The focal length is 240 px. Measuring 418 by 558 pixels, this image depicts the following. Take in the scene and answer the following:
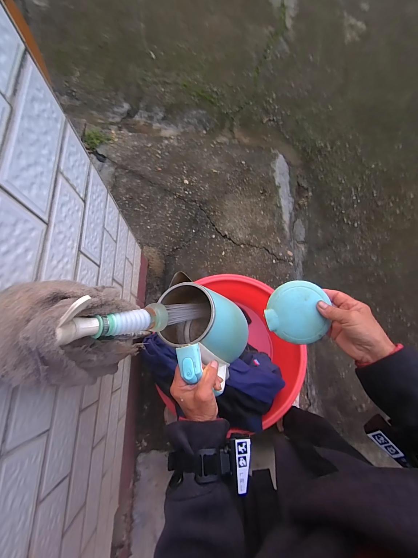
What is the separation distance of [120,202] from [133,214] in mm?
92

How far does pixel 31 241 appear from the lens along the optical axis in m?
0.326

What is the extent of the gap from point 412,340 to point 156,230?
140.5cm

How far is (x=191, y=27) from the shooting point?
1637 mm

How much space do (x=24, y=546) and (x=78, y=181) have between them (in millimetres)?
564

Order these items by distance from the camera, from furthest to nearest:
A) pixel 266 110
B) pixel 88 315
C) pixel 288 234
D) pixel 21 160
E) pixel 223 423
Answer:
1. pixel 266 110
2. pixel 288 234
3. pixel 223 423
4. pixel 21 160
5. pixel 88 315

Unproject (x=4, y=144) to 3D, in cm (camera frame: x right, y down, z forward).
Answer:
(-23.5, -15.5, 27.9)

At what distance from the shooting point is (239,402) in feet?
2.707

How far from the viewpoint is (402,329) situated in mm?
1232

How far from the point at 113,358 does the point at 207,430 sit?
188 millimetres

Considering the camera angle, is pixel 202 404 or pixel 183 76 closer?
pixel 202 404

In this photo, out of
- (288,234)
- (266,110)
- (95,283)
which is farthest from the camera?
(266,110)

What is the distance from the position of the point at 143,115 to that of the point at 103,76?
38.9 cm

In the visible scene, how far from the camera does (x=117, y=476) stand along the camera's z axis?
761 millimetres

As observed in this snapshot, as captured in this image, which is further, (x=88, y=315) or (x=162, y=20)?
(x=162, y=20)

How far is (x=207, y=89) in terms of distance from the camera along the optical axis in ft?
5.128

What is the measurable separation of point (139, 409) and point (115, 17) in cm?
260.3

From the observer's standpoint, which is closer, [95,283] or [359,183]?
[95,283]

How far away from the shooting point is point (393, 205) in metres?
1.383

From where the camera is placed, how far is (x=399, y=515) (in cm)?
14.7

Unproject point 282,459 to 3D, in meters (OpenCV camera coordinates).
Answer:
(0.141, 0.345, 0.461)

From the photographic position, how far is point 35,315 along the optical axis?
0.223 metres

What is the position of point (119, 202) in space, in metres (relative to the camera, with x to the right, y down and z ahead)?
(-0.462, -0.391, 1.242)
